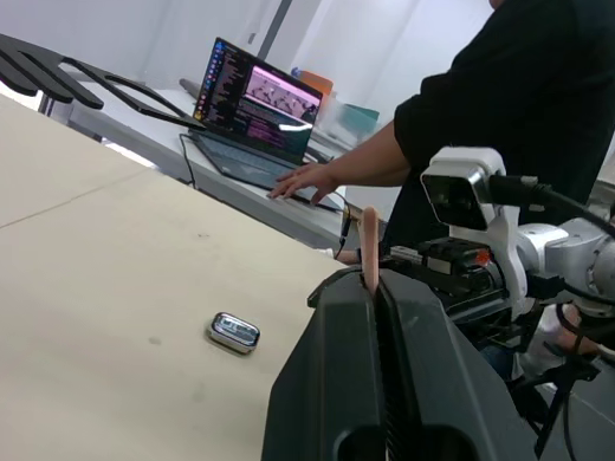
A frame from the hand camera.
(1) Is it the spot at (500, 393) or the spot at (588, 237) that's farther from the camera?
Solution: the spot at (588, 237)
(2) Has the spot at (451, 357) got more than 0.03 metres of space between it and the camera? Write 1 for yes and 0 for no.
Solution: 1
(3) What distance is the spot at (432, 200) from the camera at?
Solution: 0.301 metres
